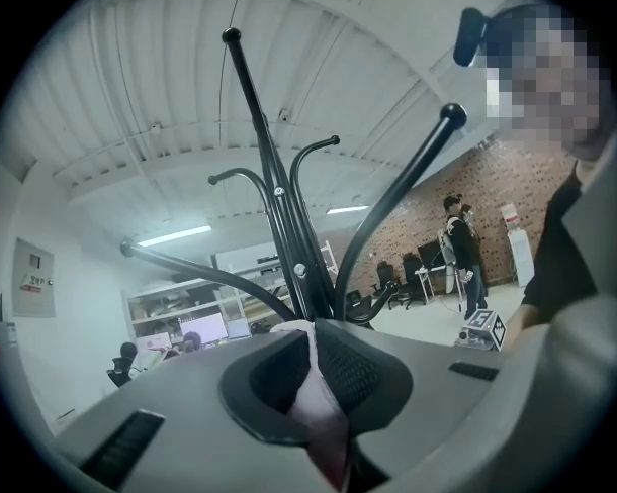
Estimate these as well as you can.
point (236, 145) minus point (222, 119) depth: 34 centimetres
camera proximity point (352, 146) vs point (217, 248): point (352, 146)
point (235, 322) z distance from camera: 170 centimetres
point (347, 181) range from camera: 272 centimetres
